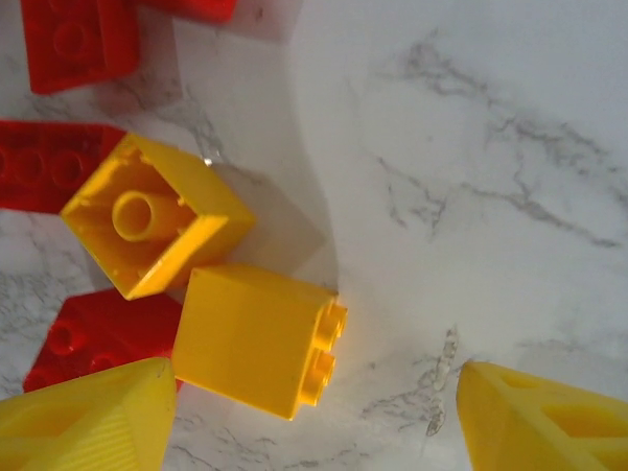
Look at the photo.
### Shove the upturned brick at (147, 215) away from the tipped brick at (257, 335): does it go right or left in this picture?
A: left B: right
A: left

### Suppose the tipped brick at (257, 335) is to be moved into the upturned brick at (147, 215)'s column of the photo. Is the needed shift toward the right?
A: no B: yes
A: no

